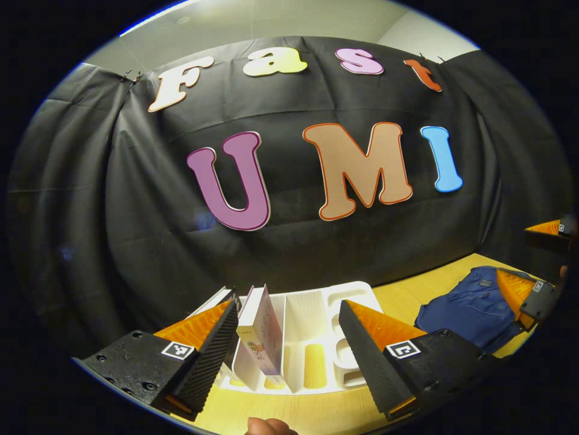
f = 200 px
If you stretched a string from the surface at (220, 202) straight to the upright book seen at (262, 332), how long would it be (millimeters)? 433 millimeters
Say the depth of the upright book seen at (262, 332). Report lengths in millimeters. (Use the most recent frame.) 235 millimeters
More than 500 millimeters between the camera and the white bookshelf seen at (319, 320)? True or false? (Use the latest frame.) false
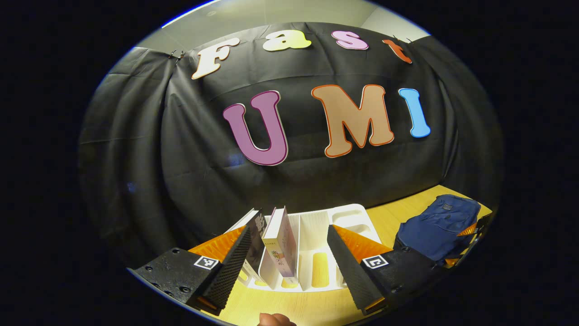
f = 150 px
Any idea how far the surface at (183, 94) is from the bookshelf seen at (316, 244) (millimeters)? 959 millimeters
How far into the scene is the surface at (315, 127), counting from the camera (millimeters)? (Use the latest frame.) 520 millimeters
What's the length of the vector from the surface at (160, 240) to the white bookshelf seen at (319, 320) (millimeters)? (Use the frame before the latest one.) 556 millimeters
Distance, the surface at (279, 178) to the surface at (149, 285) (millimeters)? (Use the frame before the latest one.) 598 millimeters
